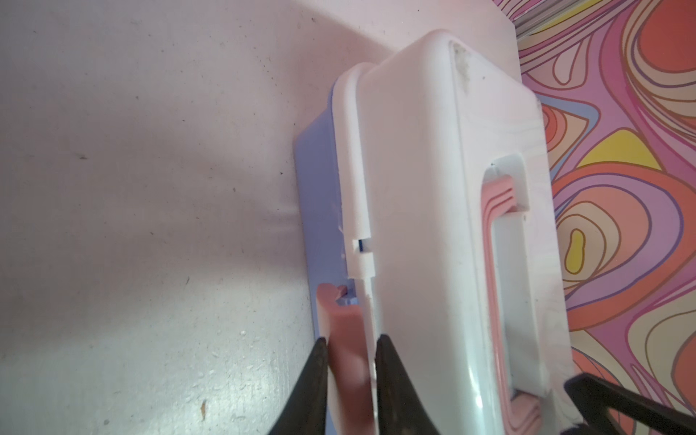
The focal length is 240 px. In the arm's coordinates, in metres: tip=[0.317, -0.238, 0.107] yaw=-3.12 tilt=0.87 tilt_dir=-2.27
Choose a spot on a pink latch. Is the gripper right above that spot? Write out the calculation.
Pink latch: pixel (340, 319)
Going straight down, the gripper lands at: (349, 354)
Gap right in the picture ≈ -0.004 m
Gap up in the picture ≈ 0.013 m
Picture right, in the arm's axes = (cos(yaw), sin(yaw)) = (cos(-3.12), sin(-3.12)) = (-1.000, -0.022)
Picture up, in the arm's axes = (-sin(yaw), cos(yaw)) = (0.022, -1.000)
Move = gap right × picture right + gap up × picture up = -0.004 × (-1.000, -0.022) + 0.013 × (0.022, -1.000) = (0.004, -0.013) m
New position = tip + move = (0.317, -0.238) + (0.004, -0.013) = (0.321, -0.251) m
Length of the move = √(0.004² + (-0.013)²) = 0.014 m
Lined up (within 0.02 m)? 0.014 < 0.02, so yes
